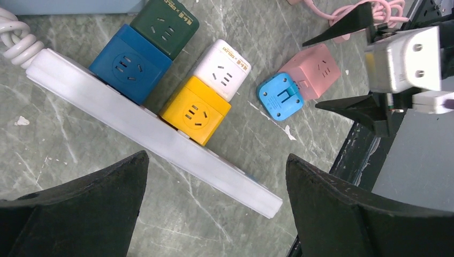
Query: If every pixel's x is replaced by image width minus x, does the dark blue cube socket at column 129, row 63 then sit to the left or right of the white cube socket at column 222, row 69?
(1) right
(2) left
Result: 1
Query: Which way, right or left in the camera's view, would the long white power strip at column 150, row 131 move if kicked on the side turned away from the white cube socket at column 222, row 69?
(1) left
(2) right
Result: 2
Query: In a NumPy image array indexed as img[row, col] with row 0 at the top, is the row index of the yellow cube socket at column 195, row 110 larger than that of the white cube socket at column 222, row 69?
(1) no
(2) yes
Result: 2
